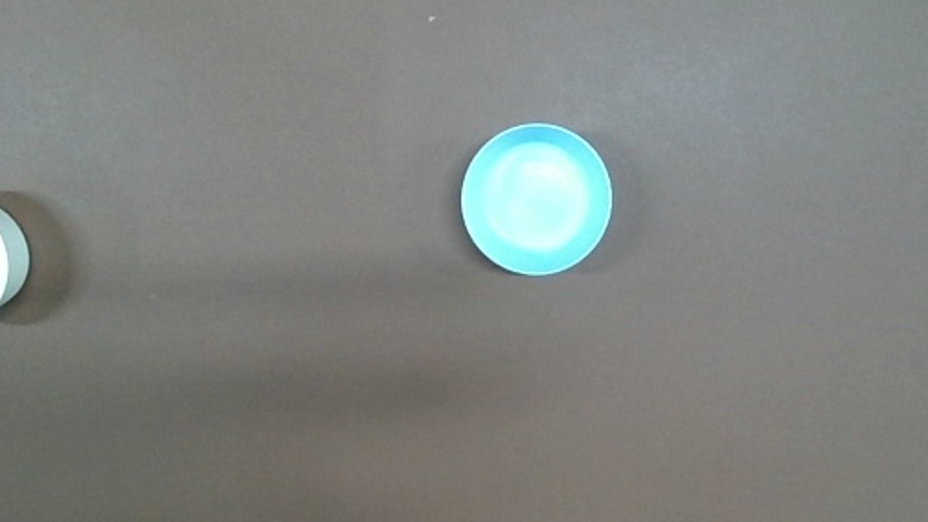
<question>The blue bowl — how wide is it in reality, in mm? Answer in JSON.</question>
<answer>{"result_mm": 124}</answer>
